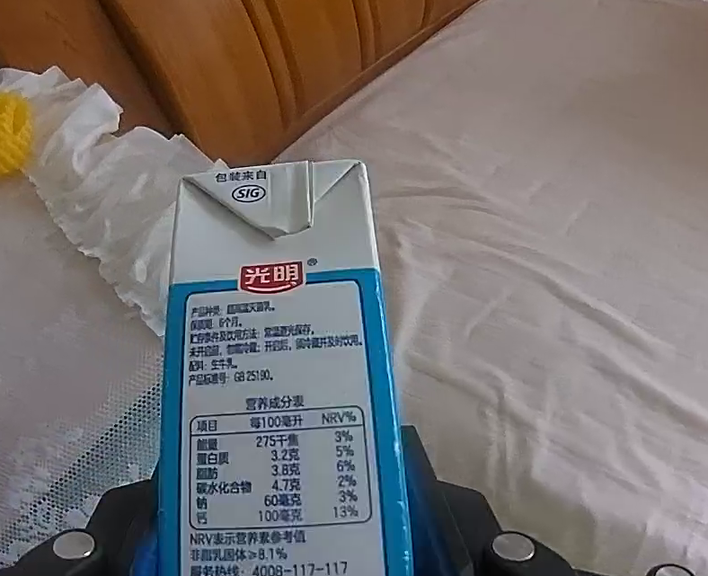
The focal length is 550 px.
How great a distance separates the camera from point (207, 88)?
2.171 feet

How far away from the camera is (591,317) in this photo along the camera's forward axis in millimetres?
588

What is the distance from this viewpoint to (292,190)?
0.379 feet

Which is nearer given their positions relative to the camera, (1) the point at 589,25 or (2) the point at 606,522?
(2) the point at 606,522

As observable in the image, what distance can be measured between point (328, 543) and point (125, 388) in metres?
0.208

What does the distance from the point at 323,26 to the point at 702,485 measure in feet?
2.516

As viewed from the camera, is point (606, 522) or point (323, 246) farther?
point (606, 522)

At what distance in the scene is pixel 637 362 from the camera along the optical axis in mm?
549

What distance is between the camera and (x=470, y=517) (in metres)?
0.084

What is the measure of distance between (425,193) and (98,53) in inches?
17.75

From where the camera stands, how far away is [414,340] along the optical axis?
0.600 metres

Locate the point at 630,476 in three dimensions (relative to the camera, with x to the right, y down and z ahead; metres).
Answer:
(0.278, 0.181, 0.477)

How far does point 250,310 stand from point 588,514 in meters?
0.484

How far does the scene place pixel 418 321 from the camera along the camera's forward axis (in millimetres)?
612

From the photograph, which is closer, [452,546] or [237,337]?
[452,546]

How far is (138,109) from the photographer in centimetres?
63.6

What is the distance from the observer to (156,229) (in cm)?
29.0

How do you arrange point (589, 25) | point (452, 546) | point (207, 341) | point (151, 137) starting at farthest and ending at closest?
point (589, 25)
point (151, 137)
point (207, 341)
point (452, 546)

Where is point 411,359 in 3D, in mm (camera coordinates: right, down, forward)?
(62, 76, 588)

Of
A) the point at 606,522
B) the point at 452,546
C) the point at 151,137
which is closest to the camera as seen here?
the point at 452,546

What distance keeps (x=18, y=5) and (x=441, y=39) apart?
0.717 metres

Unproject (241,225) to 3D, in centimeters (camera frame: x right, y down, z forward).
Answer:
(-2.3, -1.3, 11.1)

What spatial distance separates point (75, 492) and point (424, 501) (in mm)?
220
